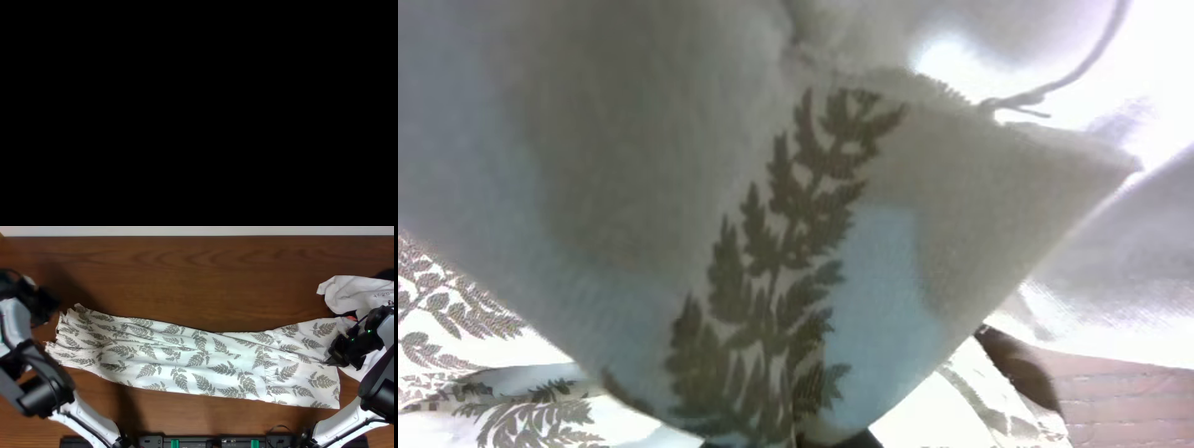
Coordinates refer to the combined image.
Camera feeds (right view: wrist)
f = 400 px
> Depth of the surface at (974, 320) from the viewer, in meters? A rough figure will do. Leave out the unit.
0.08
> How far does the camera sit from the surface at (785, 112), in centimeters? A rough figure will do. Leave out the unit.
7
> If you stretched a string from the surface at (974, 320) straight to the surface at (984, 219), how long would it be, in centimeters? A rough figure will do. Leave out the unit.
2
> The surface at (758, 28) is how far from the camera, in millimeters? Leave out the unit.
60
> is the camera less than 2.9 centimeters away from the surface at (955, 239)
No
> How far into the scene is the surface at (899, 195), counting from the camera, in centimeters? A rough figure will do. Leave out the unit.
7
